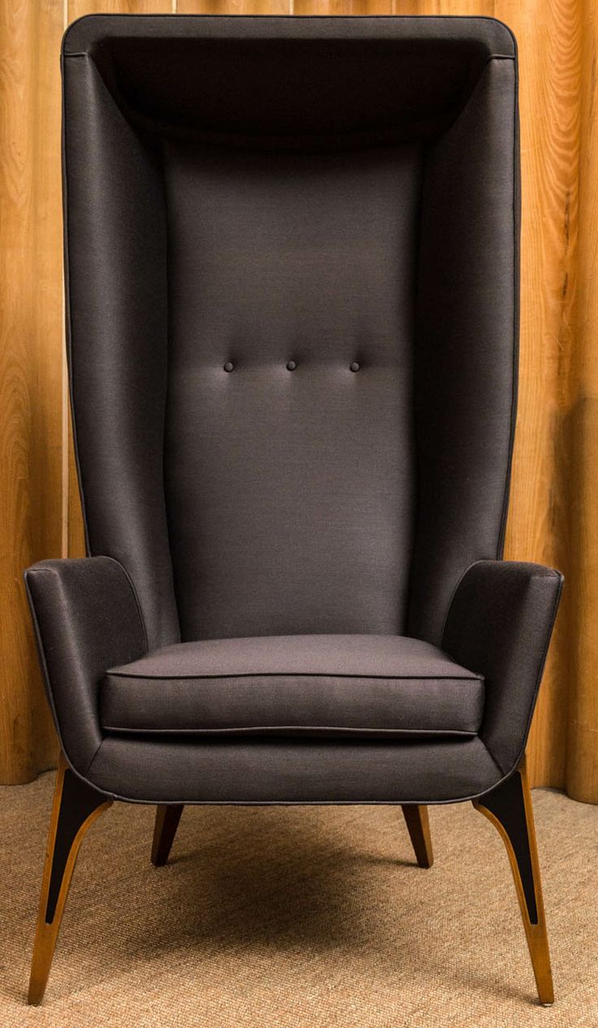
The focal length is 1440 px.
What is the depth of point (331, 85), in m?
2.342
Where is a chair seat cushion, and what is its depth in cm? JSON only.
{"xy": [294, 688], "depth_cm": 186.2}
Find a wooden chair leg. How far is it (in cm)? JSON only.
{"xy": [61, 865], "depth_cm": 188.3}
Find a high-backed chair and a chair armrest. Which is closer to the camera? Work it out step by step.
High-backed chair: at (292, 433), depth: about 243.1 cm
Chair armrest: at (504, 645), depth: about 190.0 cm
Comparison: 190.0 < 243.1
Answer: chair armrest
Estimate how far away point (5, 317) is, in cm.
286.2
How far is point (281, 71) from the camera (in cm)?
231.2
